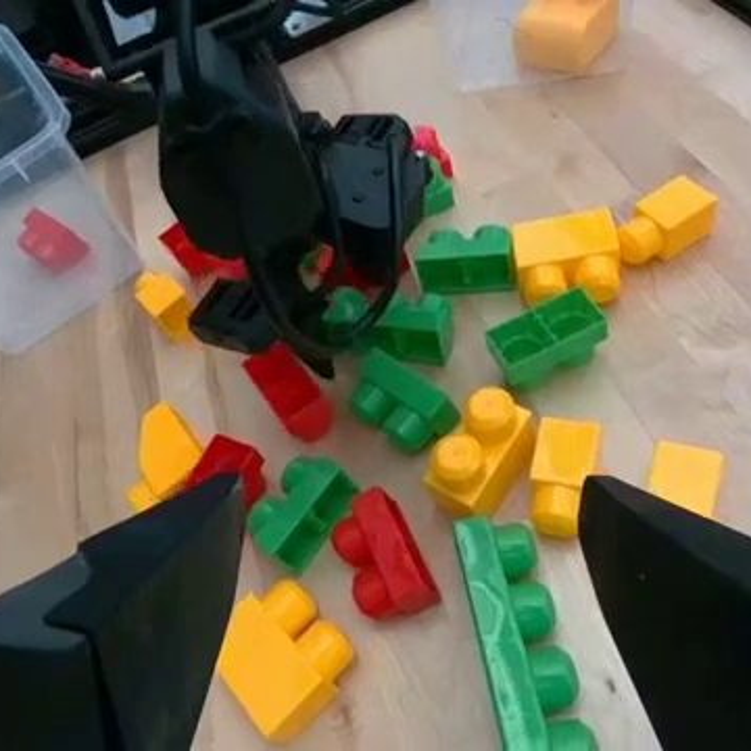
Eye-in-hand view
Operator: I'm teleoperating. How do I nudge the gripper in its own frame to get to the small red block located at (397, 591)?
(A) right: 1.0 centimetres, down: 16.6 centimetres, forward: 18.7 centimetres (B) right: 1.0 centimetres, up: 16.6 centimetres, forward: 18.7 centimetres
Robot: A
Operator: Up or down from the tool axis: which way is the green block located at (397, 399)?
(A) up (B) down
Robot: B
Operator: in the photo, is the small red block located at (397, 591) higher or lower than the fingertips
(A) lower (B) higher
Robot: A
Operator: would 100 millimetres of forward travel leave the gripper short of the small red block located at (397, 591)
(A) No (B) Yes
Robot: B
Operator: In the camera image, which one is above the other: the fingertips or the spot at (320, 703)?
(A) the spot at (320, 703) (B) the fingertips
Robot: B
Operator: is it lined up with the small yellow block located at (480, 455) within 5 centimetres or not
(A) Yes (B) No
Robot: B
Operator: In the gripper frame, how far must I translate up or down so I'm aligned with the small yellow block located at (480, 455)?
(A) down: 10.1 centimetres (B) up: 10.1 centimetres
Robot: A
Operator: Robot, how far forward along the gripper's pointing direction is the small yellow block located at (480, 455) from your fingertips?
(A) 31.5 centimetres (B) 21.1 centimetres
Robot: B
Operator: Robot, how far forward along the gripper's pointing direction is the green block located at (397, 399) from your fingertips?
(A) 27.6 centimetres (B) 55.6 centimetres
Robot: A
